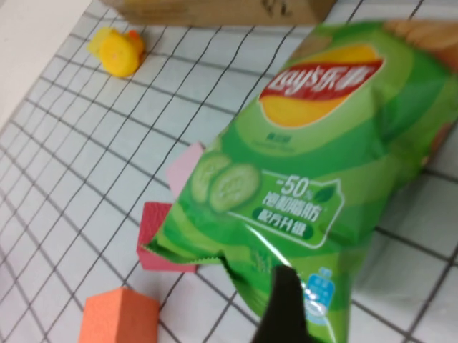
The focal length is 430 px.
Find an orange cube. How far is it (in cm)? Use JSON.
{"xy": [119, 316], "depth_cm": 26.2}
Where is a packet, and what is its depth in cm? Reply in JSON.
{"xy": [291, 189], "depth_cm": 18.9}
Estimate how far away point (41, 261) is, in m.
0.395
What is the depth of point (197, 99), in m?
0.371
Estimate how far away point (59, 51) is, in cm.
60.9
